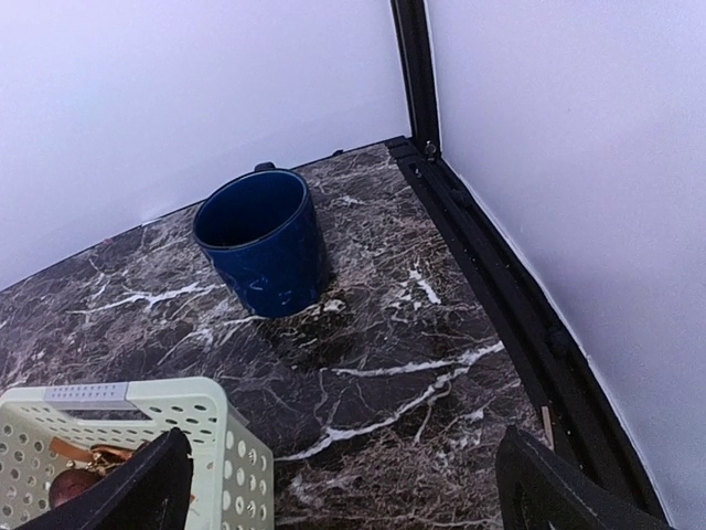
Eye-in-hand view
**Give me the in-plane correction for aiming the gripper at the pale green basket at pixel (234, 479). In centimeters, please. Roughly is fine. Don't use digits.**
five centimetres to the left / six centimetres down

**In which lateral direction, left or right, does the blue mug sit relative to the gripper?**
left

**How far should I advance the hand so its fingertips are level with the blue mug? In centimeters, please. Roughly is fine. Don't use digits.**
twenty-three centimetres

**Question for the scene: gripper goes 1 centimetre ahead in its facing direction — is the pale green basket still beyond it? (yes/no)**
yes

